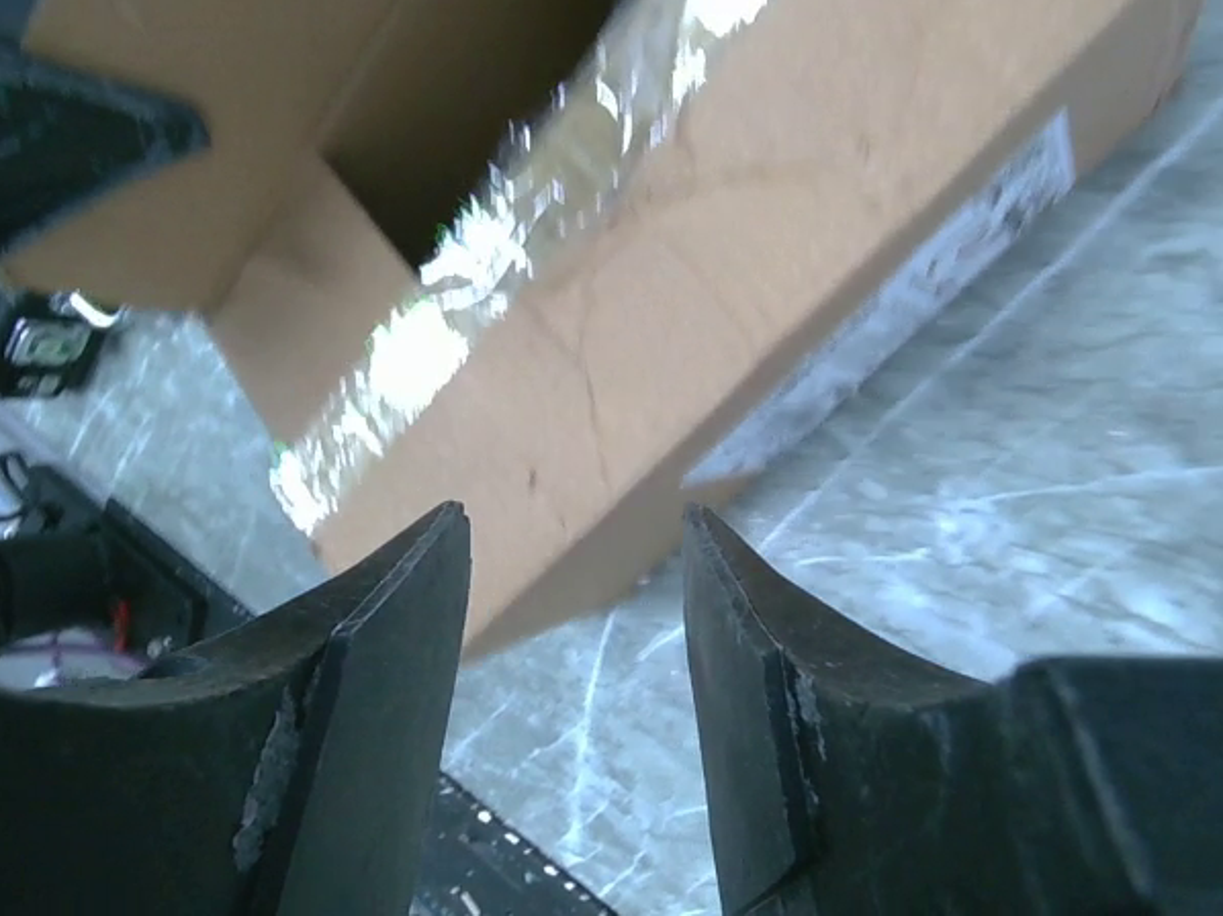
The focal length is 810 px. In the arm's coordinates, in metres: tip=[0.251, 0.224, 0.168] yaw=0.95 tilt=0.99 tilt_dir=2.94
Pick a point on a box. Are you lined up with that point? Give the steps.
Box: at (810, 129)
Where the gripper would land if it went straight down: (825, 471)
Offset right in the picture ≈ 0.029 m
Offset up in the picture ≈ 0.081 m
Picture right, in the arm's axes = (cos(yaw), sin(yaw)) = (cos(0.95), sin(0.95)) = (0.582, 0.813)
Picture up, in the arm's axes = (-sin(yaw), cos(yaw)) = (-0.813, 0.582)
Move = offset right × picture right + offset up × picture up = 0.029 × (0.582, 0.813) + 0.081 × (-0.813, 0.582) = (-0.049, 0.071) m
Target = tip + move = (0.251, 0.224) + (-0.049, 0.071) = (0.202, 0.295) m
Distance to move = √((-0.049)² + 0.071²) = 0.086 m
Lined up (within 0.02 m)? 0.086 ≥ 0.02, so no
